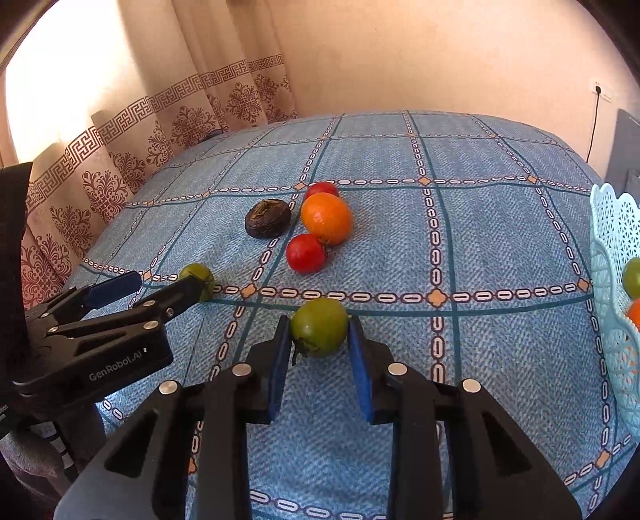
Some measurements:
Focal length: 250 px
depth to the green fruit at (319, 325) (millimetres): 106
width (the green fruit at (319, 325)) (millimetres): 26
